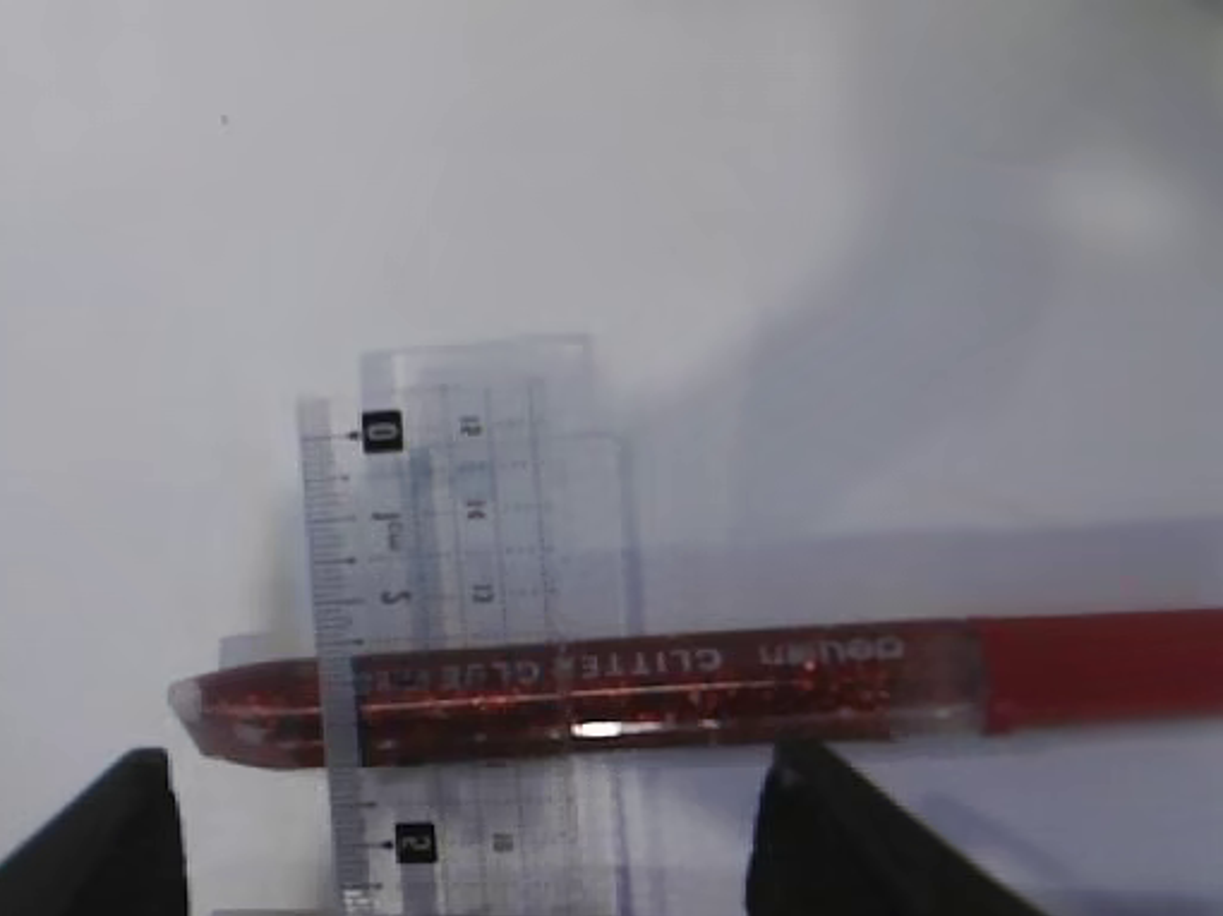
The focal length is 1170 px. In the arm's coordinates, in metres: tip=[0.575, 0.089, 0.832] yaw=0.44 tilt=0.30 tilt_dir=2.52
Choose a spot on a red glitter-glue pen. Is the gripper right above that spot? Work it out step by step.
Red glitter-glue pen: at (708, 684)
Going straight down, the gripper lands at: (486, 706)
Error right in the image ~ 0.026 m
Error up in the image ~ 0.004 m
Image right, in the arm's axes = (cos(yaw), sin(yaw)) = (cos(0.44), sin(0.44)) = (0.905, 0.426)
Image up, in the arm's axes = (-sin(yaw), cos(yaw)) = (-0.426, 0.905)
Move = error right * image right + error up * image up = 0.026 * (0.905, 0.426) + 0.004 * (-0.426, 0.905) = (0.022, 0.015) m
Goal = tip + move = (0.575, 0.089) + (0.022, 0.015) = (0.597, 0.104) m
Distance to move = sqrt(0.022**2 + 0.015**2) = 0.027 m
Lined up (within 0.02 m)? 0.027 >= 0.02, so no
